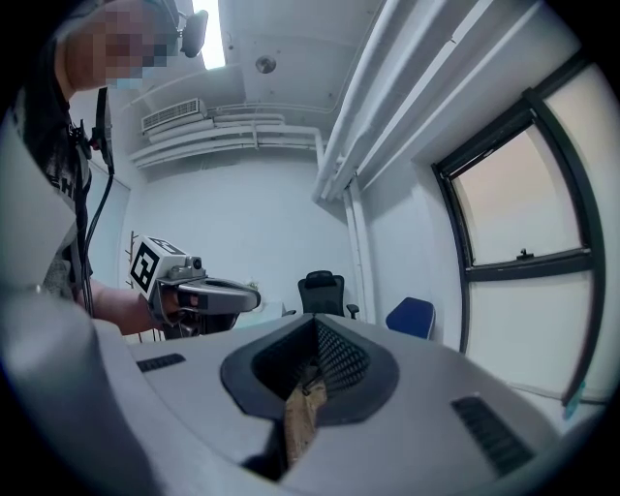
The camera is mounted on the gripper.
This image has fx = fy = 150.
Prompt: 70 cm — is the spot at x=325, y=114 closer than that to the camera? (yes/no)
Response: no

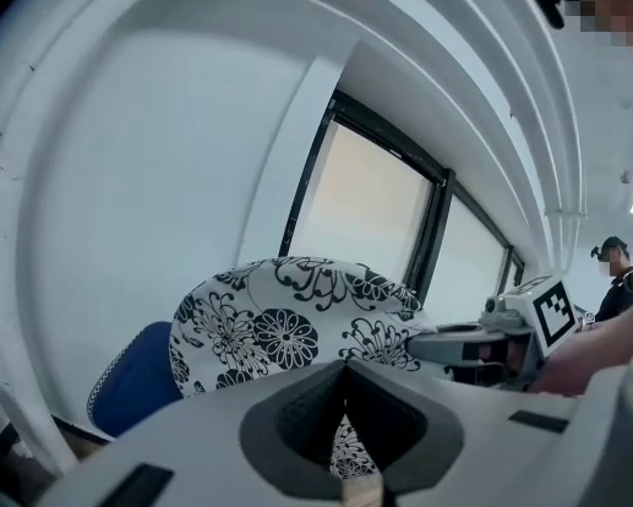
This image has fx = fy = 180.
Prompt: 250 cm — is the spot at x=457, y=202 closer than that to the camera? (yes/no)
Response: yes

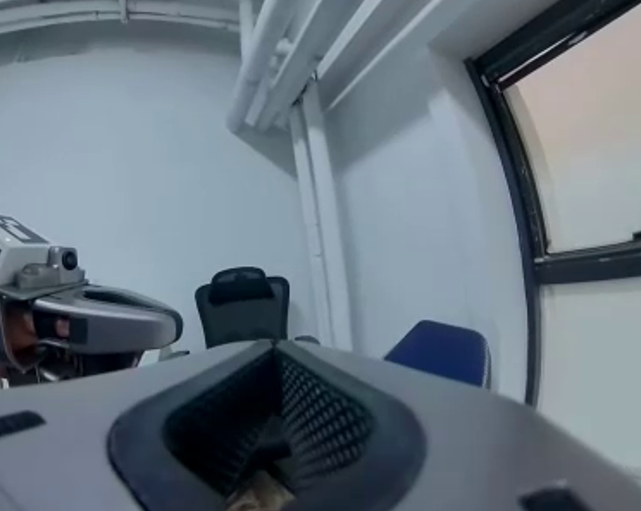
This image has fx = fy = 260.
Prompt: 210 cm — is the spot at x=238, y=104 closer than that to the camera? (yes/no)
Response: yes

